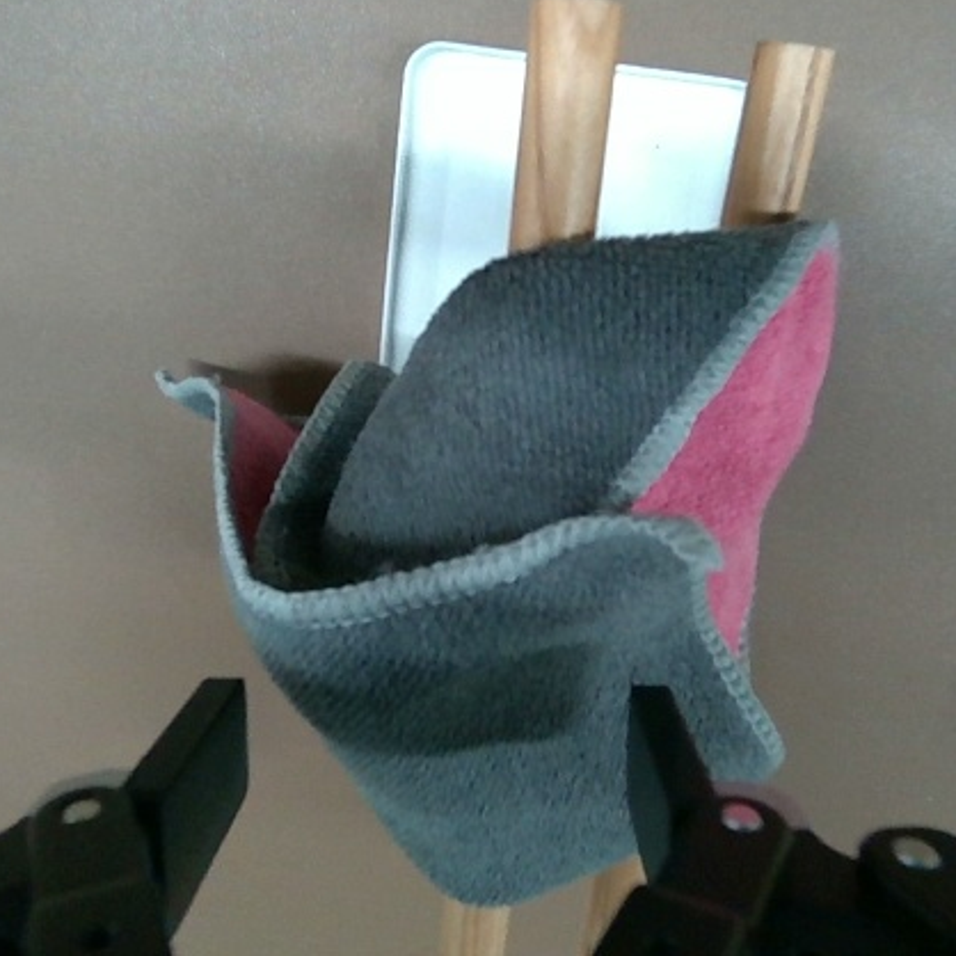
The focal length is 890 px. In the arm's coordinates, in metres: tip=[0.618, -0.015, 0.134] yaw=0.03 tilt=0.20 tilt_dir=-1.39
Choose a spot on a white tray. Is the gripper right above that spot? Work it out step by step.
White tray: at (675, 120)
Where the gripper would land: (436, 752)
Gap right in the image ≈ 0.071 m
Gap up in the image ≈ 0.116 m
Image right, in the arm's axes = (cos(yaw), sin(yaw)) = (cos(0.03), sin(0.03)) = (1.000, 0.030)
Image up, in the arm's axes = (-sin(yaw), cos(yaw)) = (-0.030, 1.000)
Move = gap right × image right + gap up × image up = 0.071 × (1.000, 0.030) + 0.116 × (-0.030, 1.000) = (0.068, 0.118) m
Goal = tip + move = (0.618, -0.015) + (0.068, 0.118) = (0.686, 0.103) m
Length of the move = √(0.068² + 0.118²) = 0.136 m
Lined up (within 0.02 m)? 0.136 ≥ 0.02, so no
